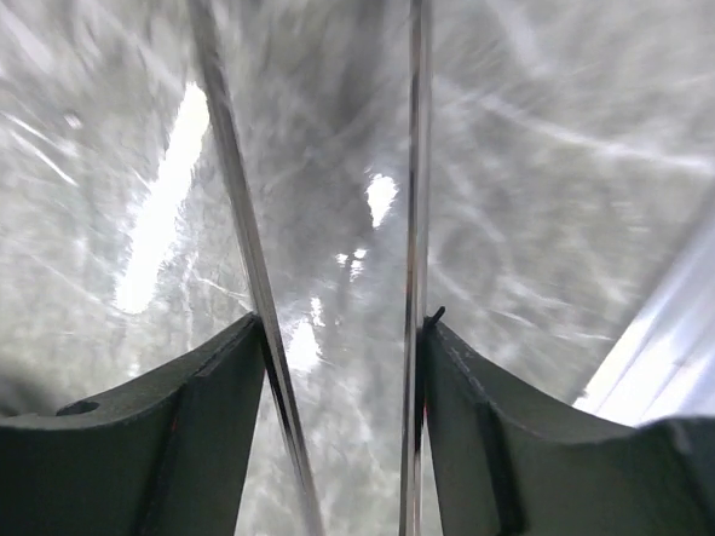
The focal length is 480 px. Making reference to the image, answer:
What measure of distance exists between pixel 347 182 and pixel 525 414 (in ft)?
0.43

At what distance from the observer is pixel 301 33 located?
16.7cm

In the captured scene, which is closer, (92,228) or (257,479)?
(92,228)

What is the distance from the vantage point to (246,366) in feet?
0.41

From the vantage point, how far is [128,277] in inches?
7.56

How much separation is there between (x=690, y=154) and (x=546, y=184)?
0.219ft

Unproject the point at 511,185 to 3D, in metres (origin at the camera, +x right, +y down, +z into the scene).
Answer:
(0.065, -0.035, 0.198)

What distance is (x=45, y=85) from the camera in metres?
0.16

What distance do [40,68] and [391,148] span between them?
0.412ft

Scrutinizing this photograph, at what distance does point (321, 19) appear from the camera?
16.6 centimetres

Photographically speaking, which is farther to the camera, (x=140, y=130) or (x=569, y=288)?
(x=569, y=288)

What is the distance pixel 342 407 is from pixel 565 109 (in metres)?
0.17

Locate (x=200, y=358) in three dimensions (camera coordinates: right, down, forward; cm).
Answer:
(-3.5, 2.0, 10.4)

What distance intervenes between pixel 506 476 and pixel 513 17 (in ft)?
0.55

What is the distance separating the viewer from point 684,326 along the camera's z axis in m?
0.24

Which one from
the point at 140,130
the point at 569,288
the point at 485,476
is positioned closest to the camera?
the point at 485,476

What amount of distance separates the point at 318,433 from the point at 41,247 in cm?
14.7

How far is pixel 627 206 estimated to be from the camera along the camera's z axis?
0.21 meters

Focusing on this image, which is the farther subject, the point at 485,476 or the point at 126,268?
the point at 126,268

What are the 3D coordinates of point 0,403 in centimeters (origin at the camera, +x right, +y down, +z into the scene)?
(-15.6, 5.9, 20.6)

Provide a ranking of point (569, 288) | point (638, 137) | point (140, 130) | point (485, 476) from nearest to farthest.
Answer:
point (485, 476) < point (140, 130) < point (638, 137) < point (569, 288)

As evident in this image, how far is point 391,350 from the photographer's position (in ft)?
0.73

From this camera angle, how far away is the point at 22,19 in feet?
0.51
